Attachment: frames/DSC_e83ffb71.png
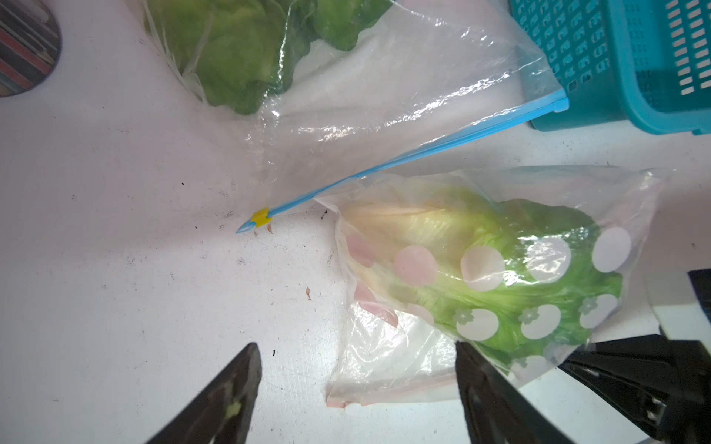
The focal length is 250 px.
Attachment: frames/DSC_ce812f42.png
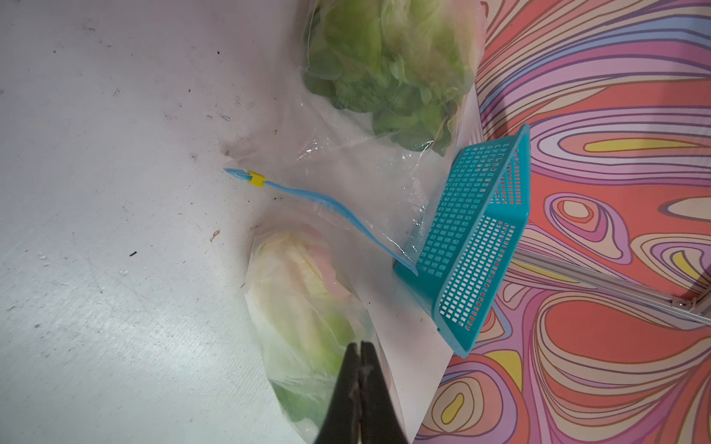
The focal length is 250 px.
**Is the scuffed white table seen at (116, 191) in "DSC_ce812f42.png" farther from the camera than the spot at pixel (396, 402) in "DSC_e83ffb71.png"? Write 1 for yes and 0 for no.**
0

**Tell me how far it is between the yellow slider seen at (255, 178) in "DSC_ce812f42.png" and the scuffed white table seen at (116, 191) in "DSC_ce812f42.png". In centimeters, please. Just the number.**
9.3

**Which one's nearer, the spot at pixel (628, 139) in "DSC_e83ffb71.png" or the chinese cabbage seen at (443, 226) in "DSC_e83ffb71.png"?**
chinese cabbage seen at (443, 226) in "DSC_e83ffb71.png"

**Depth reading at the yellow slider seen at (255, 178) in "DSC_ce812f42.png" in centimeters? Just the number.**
22.6

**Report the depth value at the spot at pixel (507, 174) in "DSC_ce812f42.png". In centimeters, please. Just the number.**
51.2

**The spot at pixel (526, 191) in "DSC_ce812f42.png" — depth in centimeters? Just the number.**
52.1

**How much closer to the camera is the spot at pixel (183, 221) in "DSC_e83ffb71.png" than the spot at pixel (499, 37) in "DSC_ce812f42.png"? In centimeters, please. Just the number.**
22.5

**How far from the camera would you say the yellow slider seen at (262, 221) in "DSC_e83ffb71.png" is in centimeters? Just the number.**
21.1

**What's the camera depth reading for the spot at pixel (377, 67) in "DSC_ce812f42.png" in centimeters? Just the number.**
19.8

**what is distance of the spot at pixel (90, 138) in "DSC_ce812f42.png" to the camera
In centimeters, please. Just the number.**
15.4

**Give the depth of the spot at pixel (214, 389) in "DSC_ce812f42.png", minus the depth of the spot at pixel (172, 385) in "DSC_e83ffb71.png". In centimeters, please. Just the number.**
4.9

